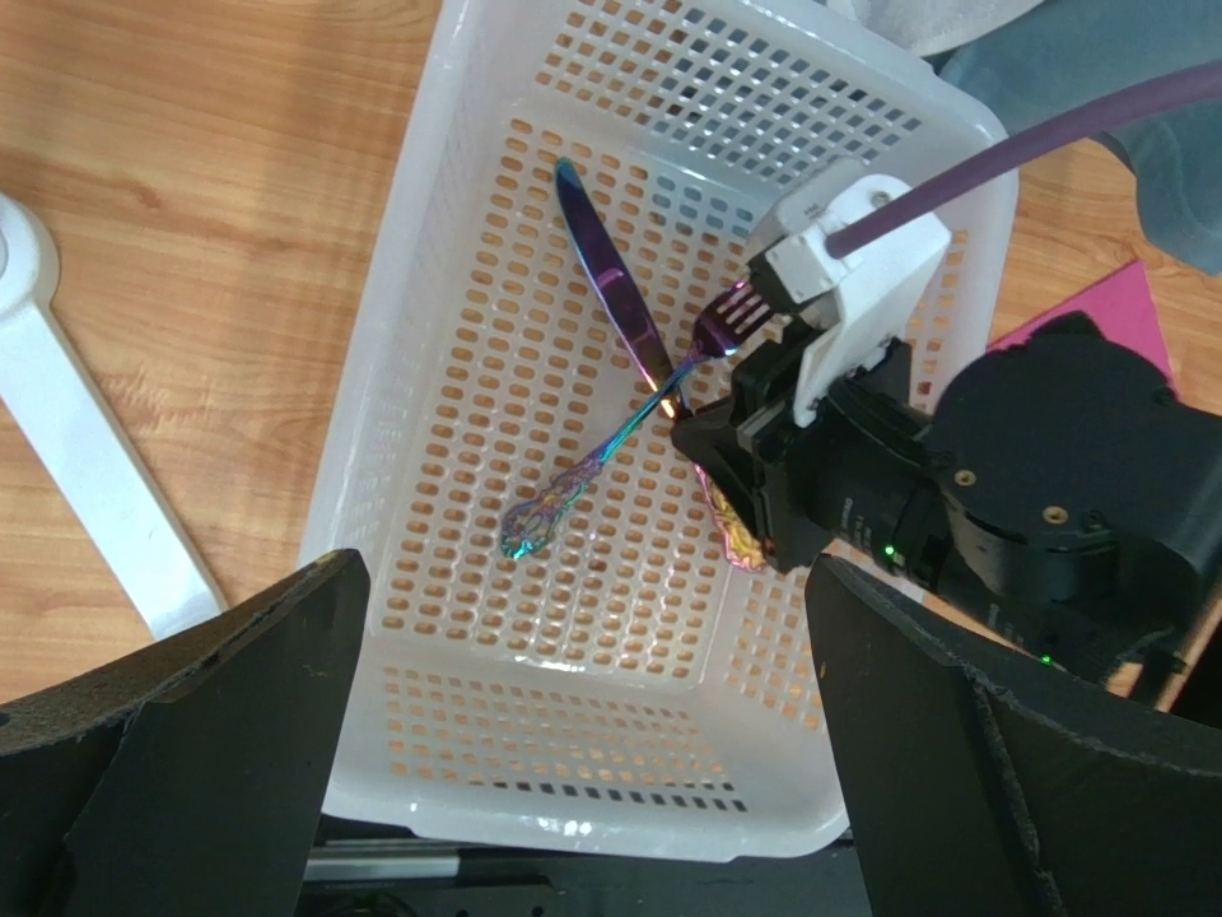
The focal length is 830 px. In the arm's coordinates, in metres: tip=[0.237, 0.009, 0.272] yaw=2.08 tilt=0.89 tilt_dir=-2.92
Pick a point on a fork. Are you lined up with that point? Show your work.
Fork: at (733, 316)
Where the gripper would land, going straight down: (410, 484)
Gap right in the picture ~ 0.164 m
Gap up in the picture ~ 0.086 m
Picture right, in the arm's axes = (cos(yaw), sin(yaw)) = (cos(2.08), sin(2.08)) = (-0.487, 0.873)
Picture up, in the arm's axes = (-sin(yaw), cos(yaw)) = (-0.873, -0.487)
Move = gap right * picture right + gap up * picture up = 0.164 * (-0.487, 0.873) + 0.086 * (-0.873, -0.487) = (-0.155, 0.101) m
Goal = tip + move = (0.237, 0.009) + (-0.155, 0.101) = (0.082, 0.110) m
Length of the move = sqrt((-0.155)**2 + 0.101**2) = 0.185 m
Lined up (within 0.02 m)? 0.185 >= 0.02, so no
